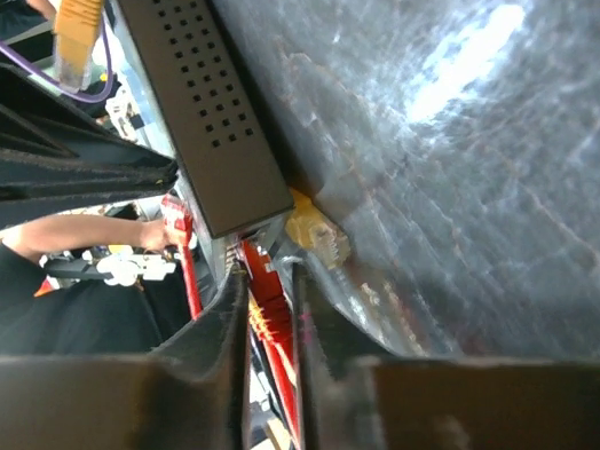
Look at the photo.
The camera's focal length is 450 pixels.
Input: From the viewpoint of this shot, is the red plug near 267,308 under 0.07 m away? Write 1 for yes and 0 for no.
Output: 0
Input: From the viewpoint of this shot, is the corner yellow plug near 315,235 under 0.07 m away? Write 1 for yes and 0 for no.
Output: 0
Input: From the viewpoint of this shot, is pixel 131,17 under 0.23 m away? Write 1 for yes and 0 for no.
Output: 1
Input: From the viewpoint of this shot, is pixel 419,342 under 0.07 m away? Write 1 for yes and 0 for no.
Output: 0
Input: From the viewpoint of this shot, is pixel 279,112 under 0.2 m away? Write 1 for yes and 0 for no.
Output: 1
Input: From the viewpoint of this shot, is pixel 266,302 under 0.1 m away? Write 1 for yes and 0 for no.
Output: 0
